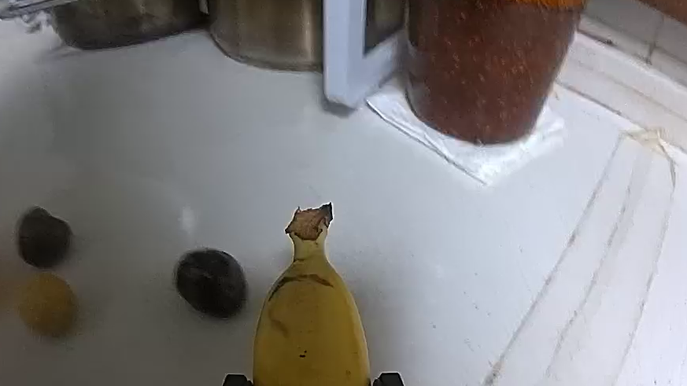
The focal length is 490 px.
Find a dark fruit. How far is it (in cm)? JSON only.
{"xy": [209, 277], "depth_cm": 18.3}
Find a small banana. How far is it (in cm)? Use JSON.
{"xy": [310, 359], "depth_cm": 11.3}
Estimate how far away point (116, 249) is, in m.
0.222
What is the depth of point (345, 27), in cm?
23.0
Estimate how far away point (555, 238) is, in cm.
22.5
